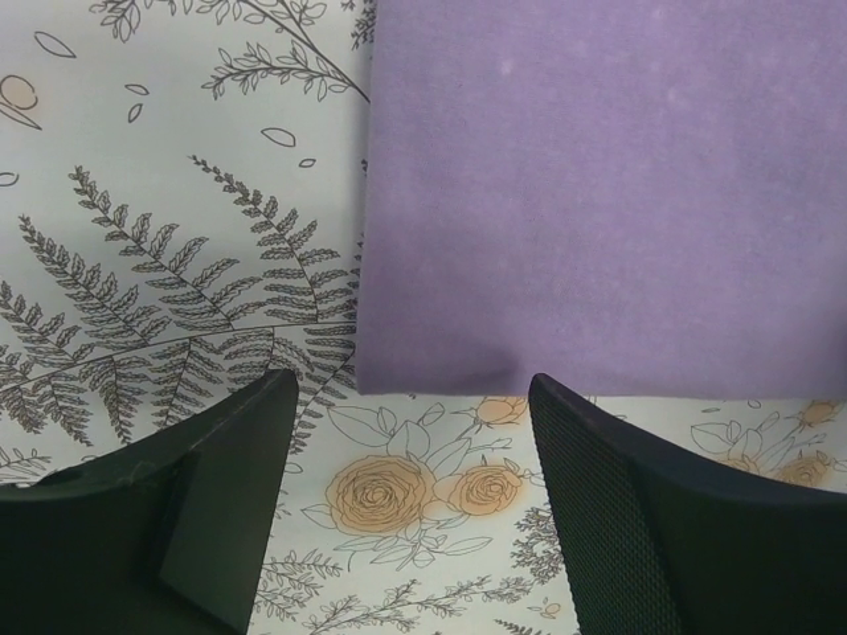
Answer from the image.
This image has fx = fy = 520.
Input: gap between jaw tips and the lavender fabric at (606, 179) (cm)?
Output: Close to 8 centimeters.
